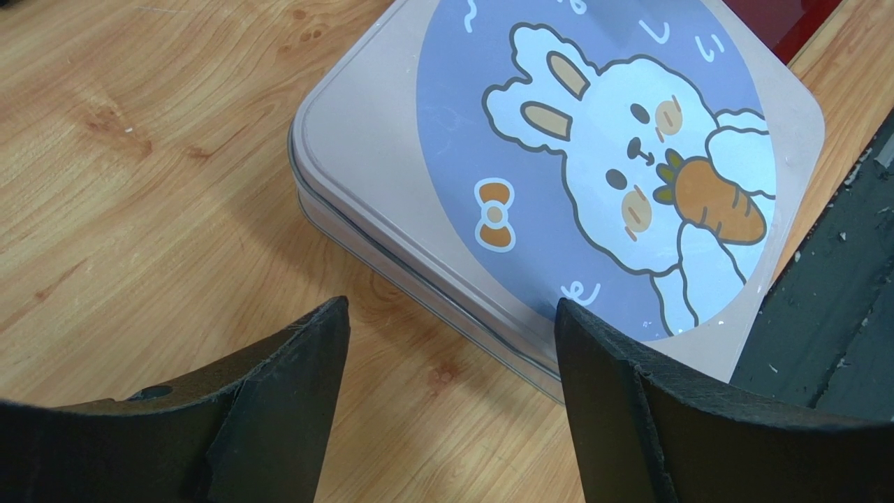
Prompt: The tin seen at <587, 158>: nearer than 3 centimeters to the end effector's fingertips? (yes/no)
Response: No

